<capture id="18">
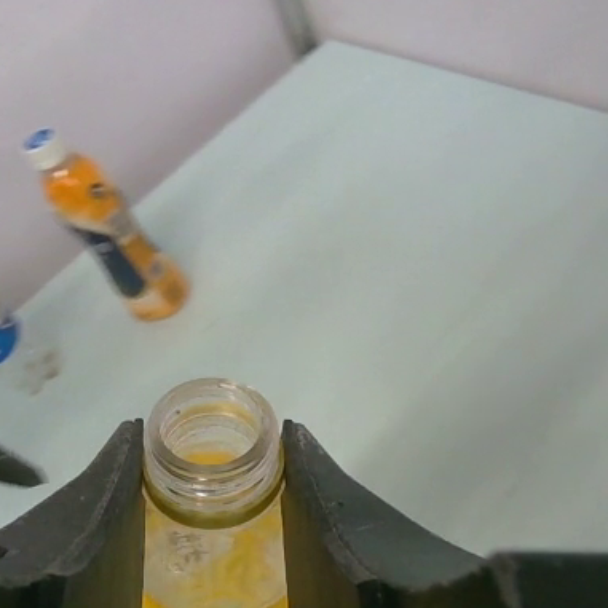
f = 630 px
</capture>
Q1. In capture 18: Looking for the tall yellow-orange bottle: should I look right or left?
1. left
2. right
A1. 1

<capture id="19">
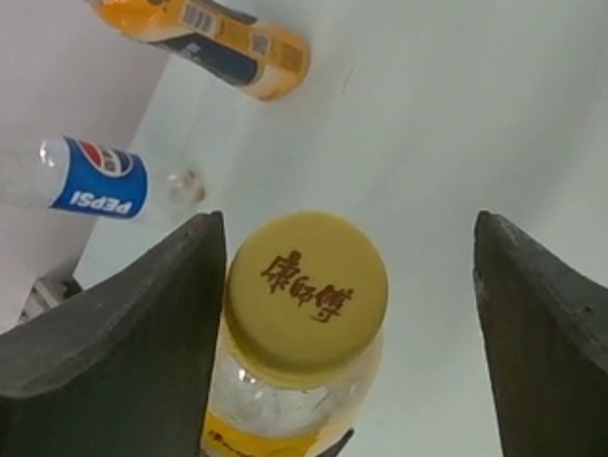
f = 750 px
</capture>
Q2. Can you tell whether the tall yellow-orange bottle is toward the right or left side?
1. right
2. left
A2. 2

